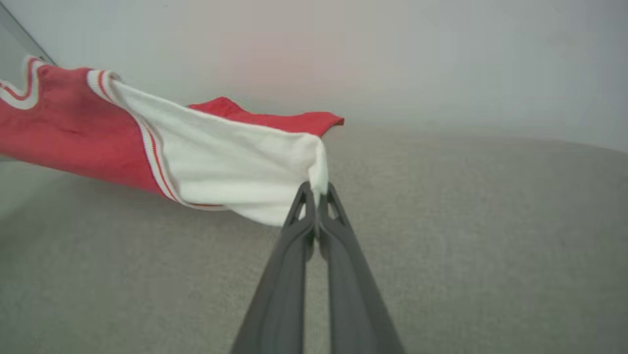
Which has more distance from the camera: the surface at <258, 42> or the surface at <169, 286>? The surface at <258, 42>, by depth.
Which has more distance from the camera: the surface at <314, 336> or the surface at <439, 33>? The surface at <439, 33>, by depth.
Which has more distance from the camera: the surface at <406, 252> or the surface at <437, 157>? The surface at <437, 157>, by depth.
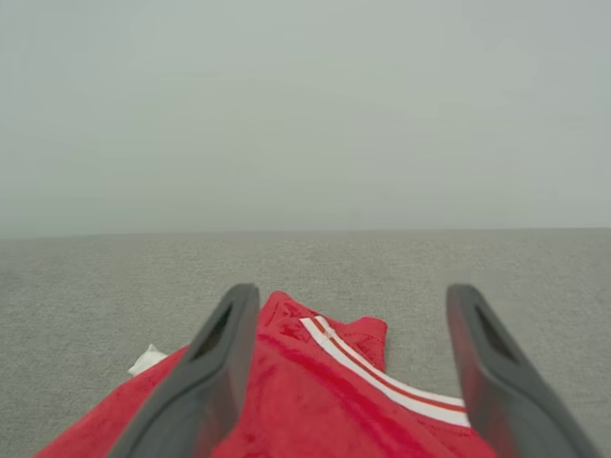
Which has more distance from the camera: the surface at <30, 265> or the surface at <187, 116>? The surface at <187, 116>, by depth.
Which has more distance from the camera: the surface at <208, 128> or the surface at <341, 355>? The surface at <208, 128>, by depth.
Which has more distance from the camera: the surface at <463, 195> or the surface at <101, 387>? The surface at <463, 195>, by depth.
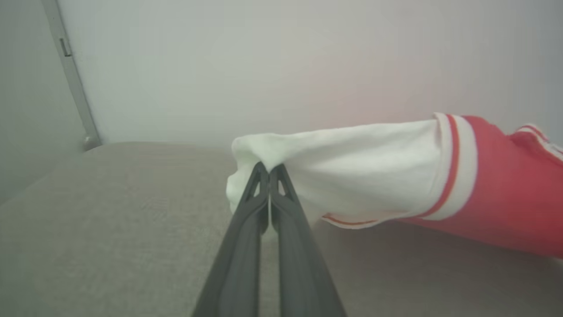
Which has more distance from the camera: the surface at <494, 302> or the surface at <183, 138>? The surface at <183, 138>, by depth.
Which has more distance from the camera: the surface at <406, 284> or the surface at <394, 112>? The surface at <394, 112>, by depth.
